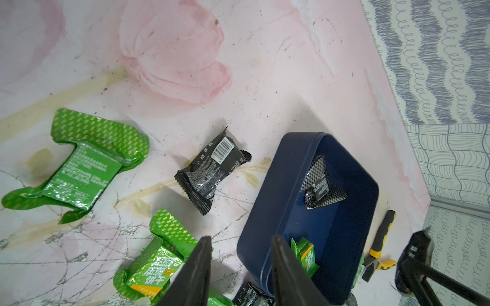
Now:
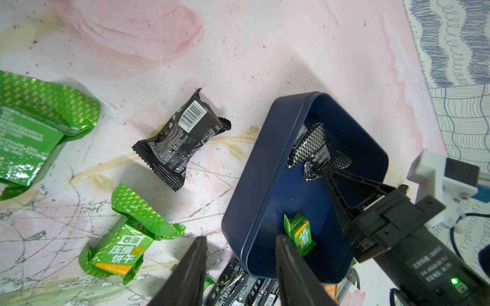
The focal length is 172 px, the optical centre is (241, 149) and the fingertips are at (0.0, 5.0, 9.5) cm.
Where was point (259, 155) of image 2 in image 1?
[272, 182]
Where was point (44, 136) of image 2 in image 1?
[107, 166]
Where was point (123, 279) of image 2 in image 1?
[151, 302]
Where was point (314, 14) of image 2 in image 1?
[314, 67]
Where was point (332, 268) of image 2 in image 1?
[334, 292]
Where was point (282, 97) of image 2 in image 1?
[291, 133]
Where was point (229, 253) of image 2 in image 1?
[242, 276]
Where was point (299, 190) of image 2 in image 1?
[303, 215]
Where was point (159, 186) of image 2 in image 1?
[187, 210]
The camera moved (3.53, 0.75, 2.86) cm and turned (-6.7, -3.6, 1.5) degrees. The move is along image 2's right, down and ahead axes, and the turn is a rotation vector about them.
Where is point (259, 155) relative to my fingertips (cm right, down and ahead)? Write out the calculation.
Same point in image 1: (272, 182)
Lens distortion: small
Corrected for the turn = (272, 182) rotated by (6.7, 3.6, -1.5) degrees = (283, 161)
Parallax in x = 283 - 259 = 24 px
Pixels from centre = 283 - 241 = 42 px
Depth = (focal length · move right - pixels from centre · move ahead) / parallax = (172 · 3.53 - 42 · 2.86) / 24 = (607.16 - 120.12) / 24 = 487.04 / 24 = 20.3 cm
Right of the camera = (x - centre x) · depth / focal length = (259 - 241) · 20.3 / 172 = 2.1 cm
Down from the camera = (y - centre y) · depth / focal length = (155 - 149) · 20.3 / 172 = 0.7 cm
Offset = (right, down, depth) - fingertips = (2.1, 0.7, 20.3) - (0.0, 5.0, 9.5) = (2.1, -4.3, 10.8) cm
Would the fingertips close on that exact spot? no
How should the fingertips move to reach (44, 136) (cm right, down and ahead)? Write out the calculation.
Same point in image 1: (107, 166)
Lens distortion: small
Corrected for the turn = (107, 166) rotated by (6.7, 3.6, -1.5) degrees = (124, 149)
Parallax in x = 124 - 44 = 80 px
Pixels from centre = 124 - 241 = -117 px
Depth = (focal length · move right - pixels from centre · move ahead) / parallax = (172 · 3.53 - (-117) · 2.86) / 80 = (607.16 - (-334.62)) / 80 = 941.78 / 80 = 11.8 cm
Right of the camera = (x - centre x) · depth / focal length = (44 - 241) · 11.8 / 172 = -13.5 cm
Down from the camera = (y - centre y) · depth / focal length = (136 - 149) · 11.8 / 172 = -0.9 cm
Offset = (right, down, depth) - fingertips = (-13.5, -0.9, 11.8) - (0.0, 5.0, 9.5) = (-13.5, -5.9, 2.3) cm
Would the fingertips close on that exact spot? no
